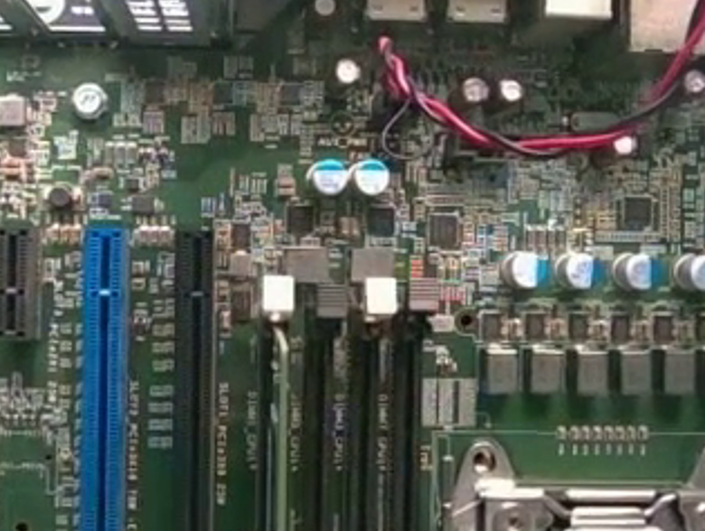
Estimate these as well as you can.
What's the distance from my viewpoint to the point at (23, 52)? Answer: 19.7 centimeters
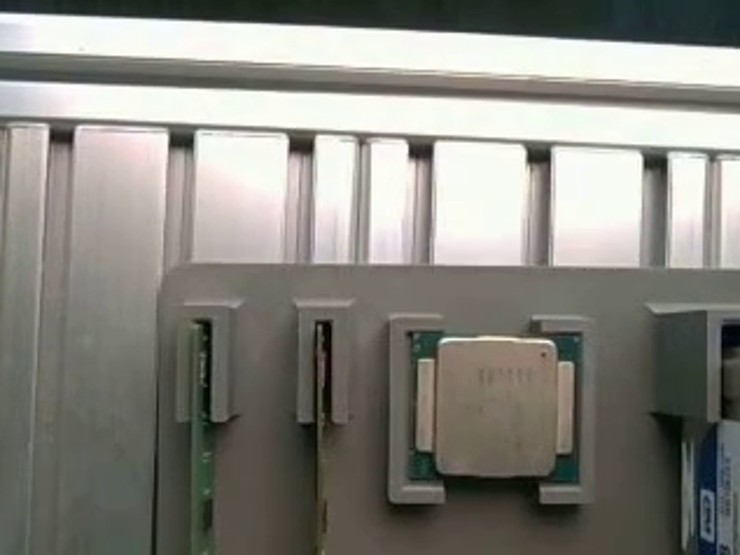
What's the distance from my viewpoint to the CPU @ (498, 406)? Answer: 28.5 centimeters
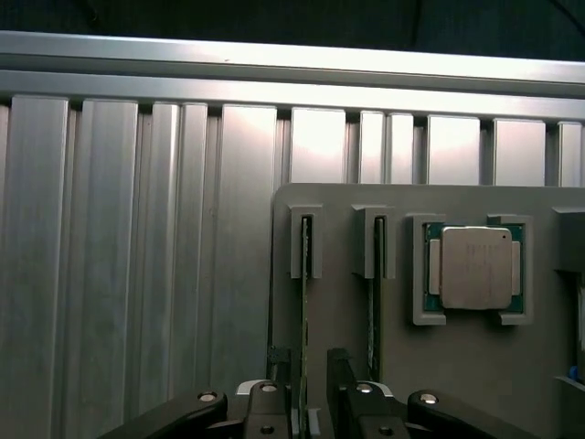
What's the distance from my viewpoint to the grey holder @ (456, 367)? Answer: 19.8 centimeters
